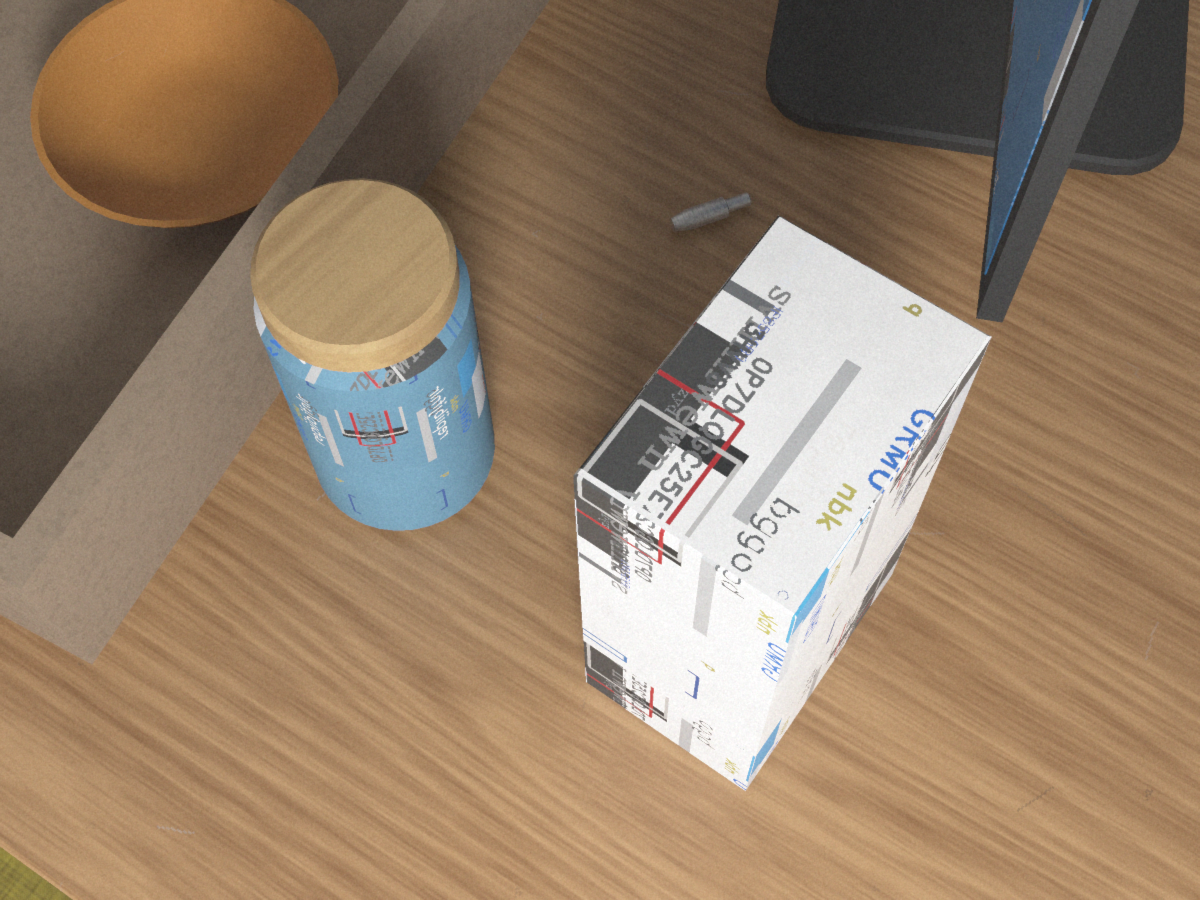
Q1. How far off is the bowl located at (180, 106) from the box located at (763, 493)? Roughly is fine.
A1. 370 mm

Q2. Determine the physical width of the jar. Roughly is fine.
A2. 65 mm

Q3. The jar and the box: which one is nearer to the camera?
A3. the box

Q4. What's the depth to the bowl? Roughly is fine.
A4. 667 mm

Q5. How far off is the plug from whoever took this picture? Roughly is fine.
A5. 640 mm

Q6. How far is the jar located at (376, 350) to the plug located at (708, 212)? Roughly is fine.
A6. 210 mm

